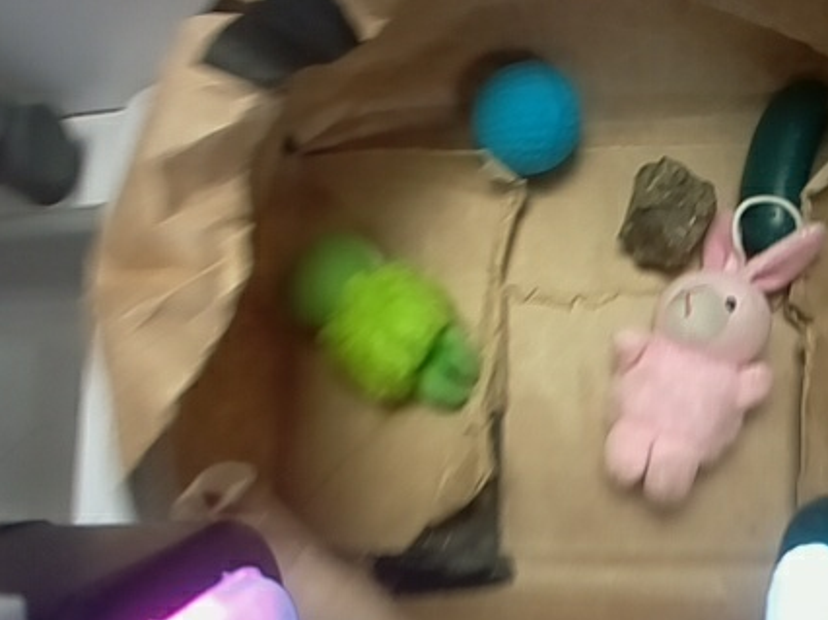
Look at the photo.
- To reach the dark tube starting at the green plush, which would be the wrong way to move in the image, left or right?
= left
- Suppose this picture is shown in a mirrored, selfie-style preview. Does the bunny appear on the right or left side of the green plush?
= left
